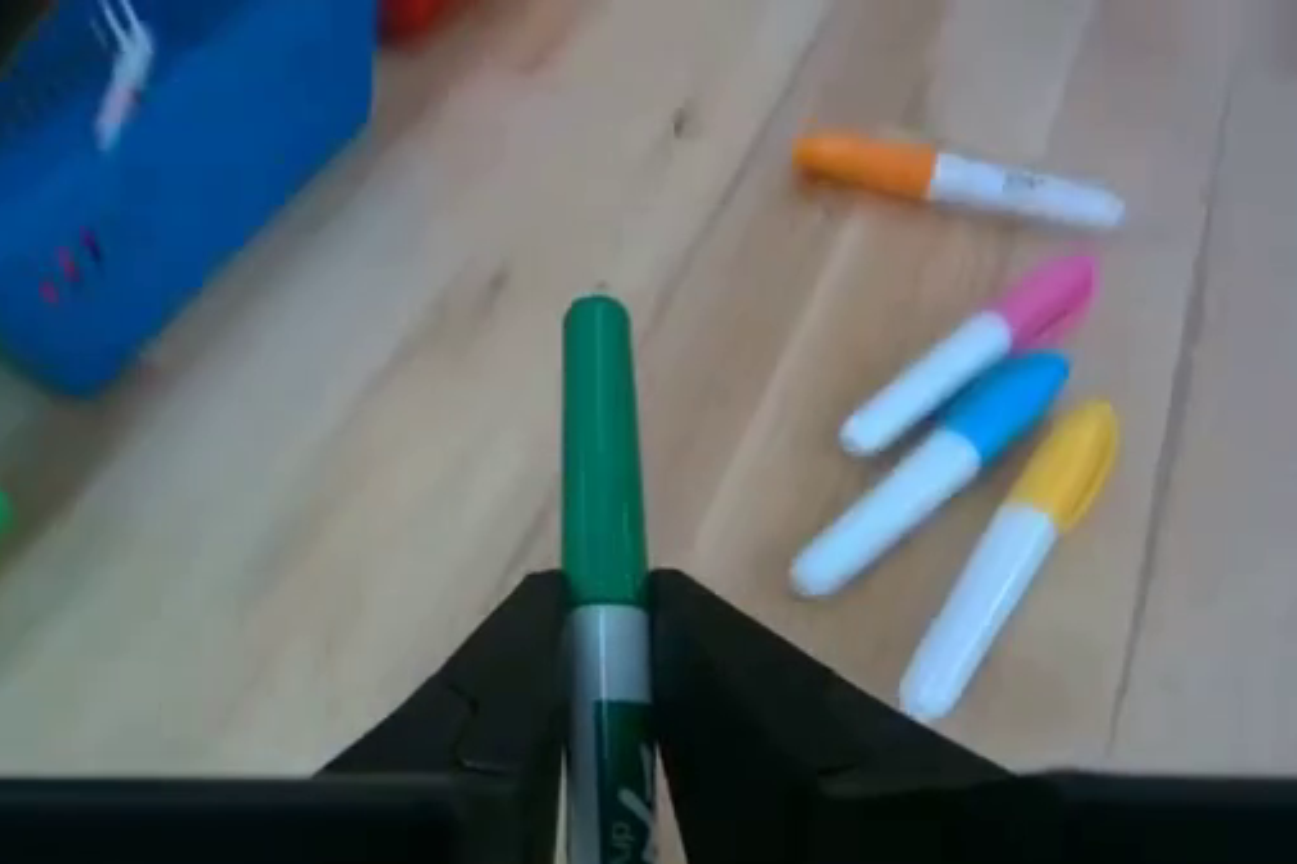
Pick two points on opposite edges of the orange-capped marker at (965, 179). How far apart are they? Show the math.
Actual size ~ 8.8 cm
Opposite edges: (795, 150), (1123, 206)
Apparent size = sqrt((1123 - 795)**2 + (206 - 150)**2) = 333 px
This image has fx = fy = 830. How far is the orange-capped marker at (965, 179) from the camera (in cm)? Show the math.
Distance from the camera = focal length * actual size / apparent size = 830 * 8.8 / 333 = 21.9 cm
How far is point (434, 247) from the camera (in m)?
0.229
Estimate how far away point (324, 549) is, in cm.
18.2
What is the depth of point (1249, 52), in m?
0.266
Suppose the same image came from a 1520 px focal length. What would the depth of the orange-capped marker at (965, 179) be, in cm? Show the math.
Distance from the camera = focal length * actual size / apparent size = 1520 * 8.8 / 333 = 40.2 cm
